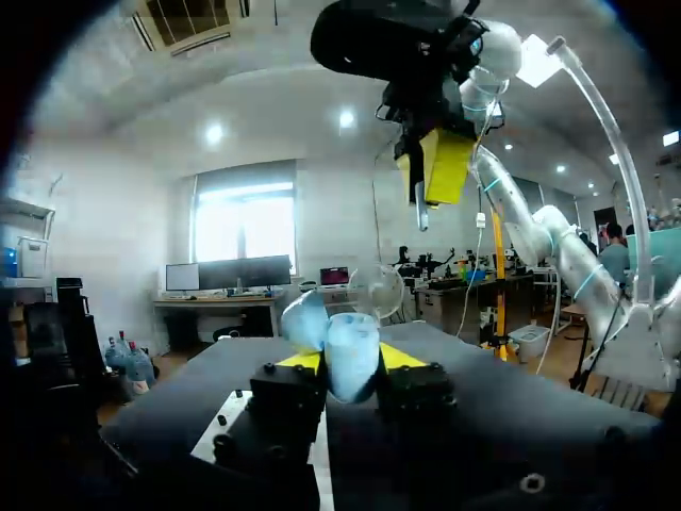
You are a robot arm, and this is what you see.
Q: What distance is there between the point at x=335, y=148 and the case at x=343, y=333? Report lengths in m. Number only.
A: 2.97
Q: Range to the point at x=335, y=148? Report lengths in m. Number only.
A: 2.66
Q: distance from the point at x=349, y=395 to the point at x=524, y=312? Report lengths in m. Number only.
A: 2.29
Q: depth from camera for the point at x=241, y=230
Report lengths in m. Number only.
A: 2.68
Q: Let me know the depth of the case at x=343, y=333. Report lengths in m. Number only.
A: 0.10
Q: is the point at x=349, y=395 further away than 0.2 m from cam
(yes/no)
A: no
